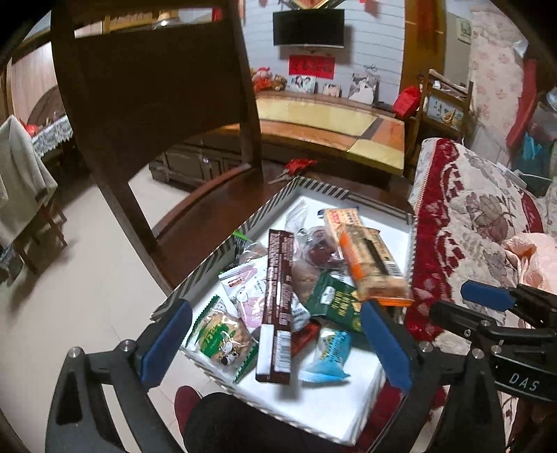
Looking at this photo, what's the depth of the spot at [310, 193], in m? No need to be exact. around 0.38 meters
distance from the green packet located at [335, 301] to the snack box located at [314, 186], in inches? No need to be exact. around 9 inches
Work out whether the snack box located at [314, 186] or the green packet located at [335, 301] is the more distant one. the snack box
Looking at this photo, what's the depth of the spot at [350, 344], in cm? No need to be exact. around 18 centimeters
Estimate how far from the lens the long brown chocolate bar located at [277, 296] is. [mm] around 173 millimeters
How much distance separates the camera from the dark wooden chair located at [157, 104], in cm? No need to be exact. around 24 centimeters
